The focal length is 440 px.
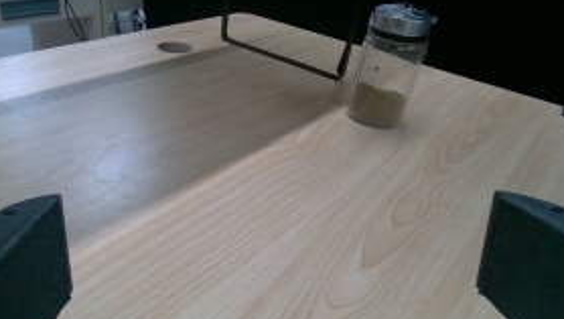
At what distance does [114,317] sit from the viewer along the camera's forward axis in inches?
9.55

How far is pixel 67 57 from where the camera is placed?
0.60m

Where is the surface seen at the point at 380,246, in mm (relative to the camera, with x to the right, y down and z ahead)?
(73, 66, 342)

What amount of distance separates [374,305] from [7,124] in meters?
0.38

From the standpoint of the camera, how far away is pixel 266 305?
27.1 centimetres

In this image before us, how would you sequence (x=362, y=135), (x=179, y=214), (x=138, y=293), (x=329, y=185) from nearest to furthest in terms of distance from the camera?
(x=138, y=293)
(x=179, y=214)
(x=329, y=185)
(x=362, y=135)

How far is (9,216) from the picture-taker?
75mm

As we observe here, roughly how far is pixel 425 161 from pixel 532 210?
1.312ft

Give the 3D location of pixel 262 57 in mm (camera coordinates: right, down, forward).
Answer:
(-32, -162, 720)

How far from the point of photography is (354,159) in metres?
0.46

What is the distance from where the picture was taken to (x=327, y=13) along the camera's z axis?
1167 millimetres

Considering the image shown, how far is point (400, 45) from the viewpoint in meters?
0.47

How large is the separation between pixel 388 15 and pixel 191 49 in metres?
0.35

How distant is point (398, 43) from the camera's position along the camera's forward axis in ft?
1.56

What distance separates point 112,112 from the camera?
1.549 feet

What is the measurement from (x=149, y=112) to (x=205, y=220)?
20.1 centimetres

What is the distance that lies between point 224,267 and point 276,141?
201mm

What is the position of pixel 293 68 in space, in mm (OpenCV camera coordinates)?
(15, -139, 690)

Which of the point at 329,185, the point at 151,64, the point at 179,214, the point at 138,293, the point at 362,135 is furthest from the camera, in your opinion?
the point at 151,64

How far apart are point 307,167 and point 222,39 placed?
435 mm

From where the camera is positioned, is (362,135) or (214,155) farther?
(362,135)

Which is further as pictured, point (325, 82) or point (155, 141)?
point (325, 82)

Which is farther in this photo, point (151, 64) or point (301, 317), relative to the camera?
point (151, 64)
